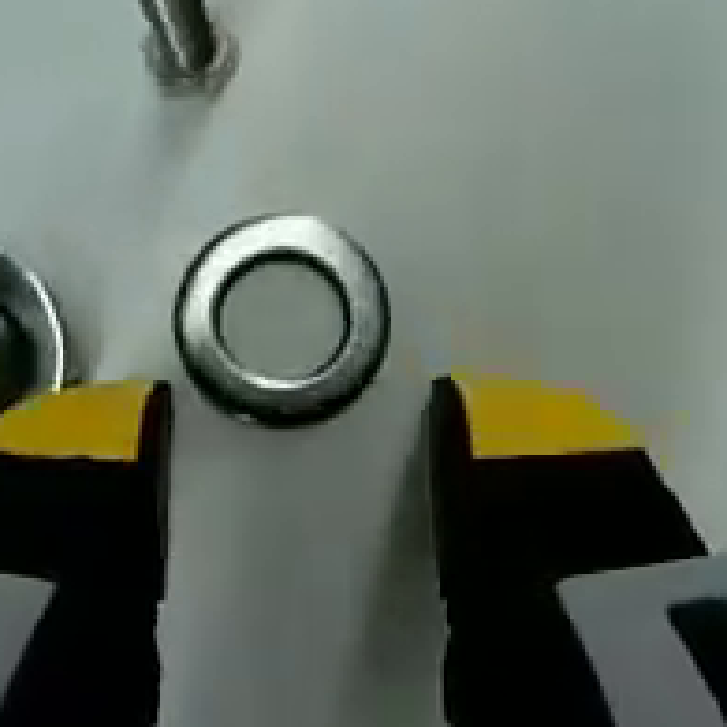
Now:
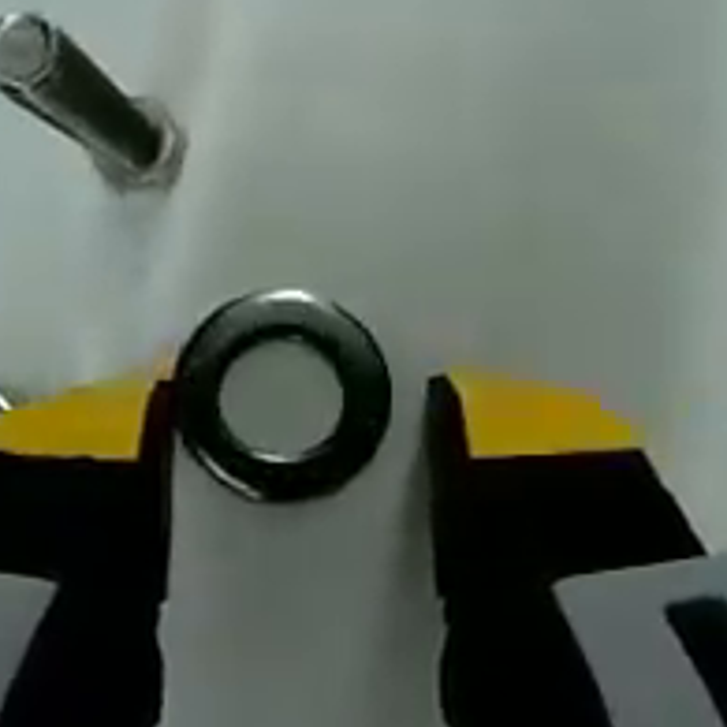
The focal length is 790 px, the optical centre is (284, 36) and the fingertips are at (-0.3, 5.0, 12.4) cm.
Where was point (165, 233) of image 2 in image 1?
[203, 147]
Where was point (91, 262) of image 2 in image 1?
[130, 163]
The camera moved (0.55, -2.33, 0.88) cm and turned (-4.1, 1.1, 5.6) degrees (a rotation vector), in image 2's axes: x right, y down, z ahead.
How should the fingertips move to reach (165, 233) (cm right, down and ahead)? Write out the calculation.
Match in image 1: (203, 147)
Lens distortion: small
Corrected for the turn = (203, 147) rotated by (4.1, -1.1, -5.6) degrees = (197, 98)
Parallax in y = 98 − 233 = -135 px
Pixels from centre = 98 − 36 = 62 px
Depth = (focal length × move down − pixels from centre × move ahead) ÷ parallax = (790 × (-2.33) − 62 × 0.88) ÷ (-135) = (-1840.7 − 54.56) ÷ (-135) = -1895.26 ÷ (-135) = 14.0 cm
Right of the camera = (x − centre x) × depth ÷ focal length = (165 − 284) × 14.0 ÷ 790 = -2.1 cm
Down from the camera = (y − centre y) × depth ÷ focal length = (233 − 36) × 14.0 ÷ 790 = 3.5 cm
From the fingertips = (right, down, depth) − fingertips = (-2.1, 3.5, 14.0) − (-0.3, 5.0, 12.4) = (-1.8, -1.5, 1.6) cm
Between the fingers? no
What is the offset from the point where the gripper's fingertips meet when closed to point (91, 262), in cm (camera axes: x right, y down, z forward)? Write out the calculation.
Match in image 1: (130, 163)
Lens distortion: large, but it has little effect on this depth
Corrected for the turn = (130, 163) rotated by (4.1, -1.1, -5.6) degrees = (126, 121)
Parallax in y = 121 − 262 = -141 px
Pixels from centre = 121 − 36 = 85 px
Depth = (focal length × move down − pixels from centre × move ahead) ÷ parallax = (790 × (-2.33) − 85 × 0.88) ÷ (-141) = (-1840.7 − 74.8) ÷ (-141) = -1915.5 ÷ (-141) = 13.6 cm
Right of the camera ≈ -3.5 cm
Down from the camera ≈ 4.1 cm
From the fingertips = (right, down, depth) − fingertips = (-3.5, 4.1, 13.6) − (-0.3, 5.0, 12.4) = (-3.2, -0.9, 1.2) cm
Between the fingers? maybe
